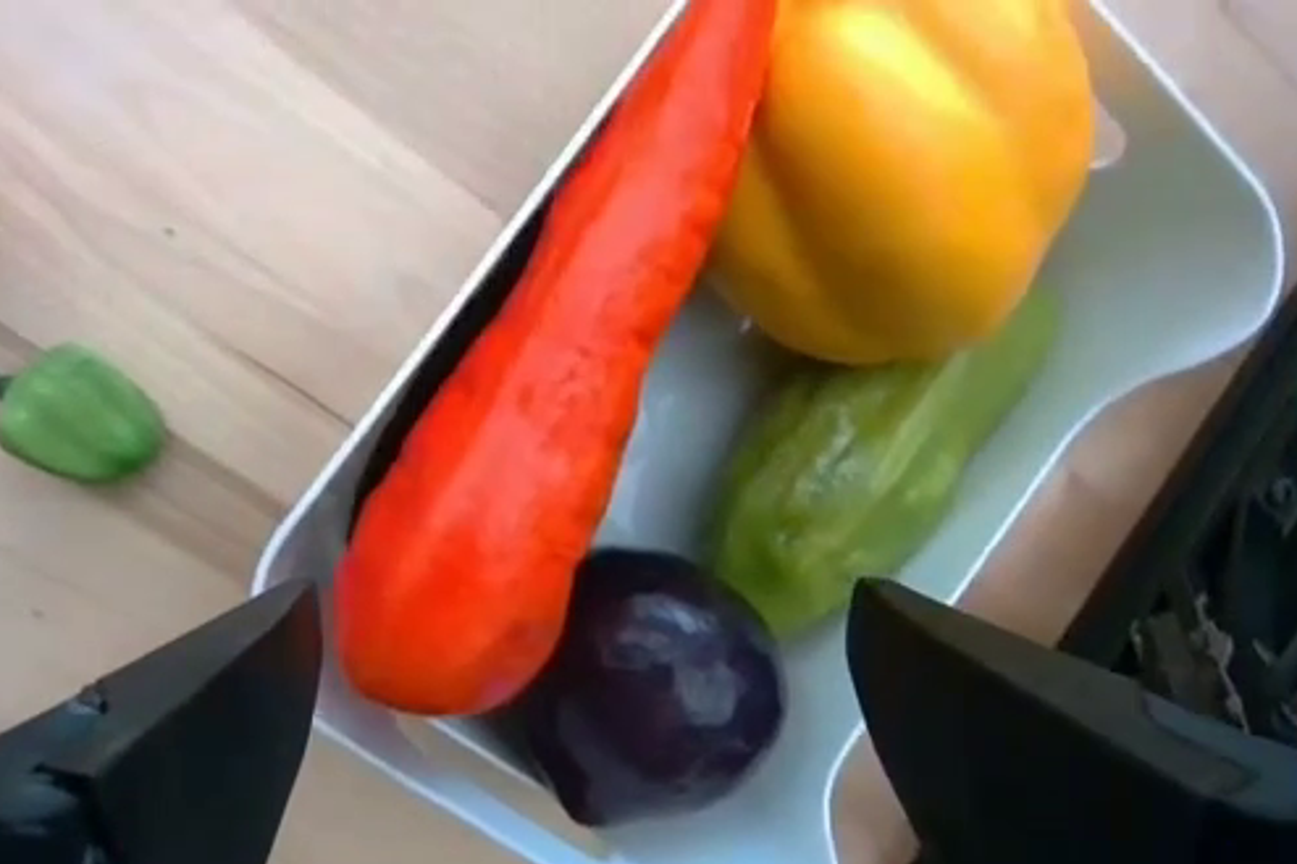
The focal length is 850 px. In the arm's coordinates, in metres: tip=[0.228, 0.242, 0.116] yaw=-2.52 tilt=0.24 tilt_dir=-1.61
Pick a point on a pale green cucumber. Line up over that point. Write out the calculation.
Pale green cucumber: pixel (865, 458)
Going straight down, the gripper lands at: (563, 562)
Error right in the picture ≈ 0.083 m
Error up in the picture ≈ 0.007 m
Picture right, in the arm's axes = (cos(yaw), sin(yaw)) = (cos(-2.52), sin(-2.52)) = (-0.813, -0.582)
Picture up, in the arm's axes = (-sin(yaw), cos(yaw)) = (0.582, -0.813)
Move = error right × picture right + error up × picture up = 0.083 × (-0.813, -0.582) + 0.007 × (0.582, -0.813) = (-0.063, -0.054) m
Target = tip + move = (0.228, 0.242) + (-0.063, -0.054) = (0.165, 0.188) m
Distance to move = √((-0.063)² + (-0.054)²) = 0.083 m
Already lined up (within 0.02 m)? 0.083 ≥ 0.02, so no
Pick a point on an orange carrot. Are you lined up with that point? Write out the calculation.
Orange carrot: pixel (563, 371)
Going straight down, the gripper lands at: (563, 562)
Error right in the picture ≈ 0.001 m
Error up in the picture ≈ 0.030 m
Picture right, in the arm's axes = (cos(yaw), sin(yaw)) = (cos(-2.52), sin(-2.52)) = (-0.813, -0.582)
Picture up, in the arm's axes = (-sin(yaw), cos(yaw)) = (0.582, -0.813)
Move = error right × picture right + error up × picture up = 0.001 × (-0.813, -0.582) + 0.030 × (0.582, -0.813) = (0.017, -0.025) m
Target = tip + move = (0.228, 0.242) + (0.017, -0.025) = (0.245, 0.217) m
Distance to move = √(0.017² + (-0.025)²) = 0.030 m
Lined up (within 0.02 m)? 0.030 ≥ 0.02, so no
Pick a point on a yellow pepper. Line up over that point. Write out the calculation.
Yellow pepper: pixel (917, 158)
Going straight down, the gripper lands at: (563, 562)
Error right in the picture ≈ 0.068 m
Error up in the picture ≈ 0.068 m
Picture right, in the arm's axes = (cos(yaw), sin(yaw)) = (cos(-2.52), sin(-2.52)) = (-0.813, -0.582)
Picture up, in the arm's axes = (-sin(yaw), cos(yaw)) = (0.582, -0.813)
Move = error right × picture right + error up × picture up = 0.068 × (-0.813, -0.582) + 0.068 × (0.582, -0.813) = (-0.016, -0.095) m
Target = tip + move = (0.228, 0.242) + (-0.016, -0.095) = (0.212, 0.147) m
Distance to move = √((-0.016)² + (-0.095)²) = 0.096 m
Already lined up (within 0.02 m)? 0.096 ≥ 0.02, so no
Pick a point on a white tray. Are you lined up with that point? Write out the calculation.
White tray: pixel (1153, 292)
Going straight down, the gripper lands at: (563, 562)
Error right in the picture ≈ 0.161 m
Error up in the picture ≈ 0.047 m
Picture right, in the arm's axes = (cos(yaw), sin(yaw)) = (cos(-2.52), sin(-2.52)) = (-0.813, -0.582)
Picture up, in the arm's axes = (-sin(yaw), cos(yaw)) = (0.582, -0.813)
Move = error right × picture right + error up × picture up = 0.161 × (-0.813, -0.582) + 0.047 × (0.582, -0.813) = (-0.104, -0.132) m
Target = tip + move = (0.228, 0.242) + (-0.104, -0.132) = (0.124, 0.110) m
Distance to move = √((-0.104)² + (-0.132)²) = 0.168 m
Lined up (within 0.02 m)? 0.168 ≥ 0.02, so no
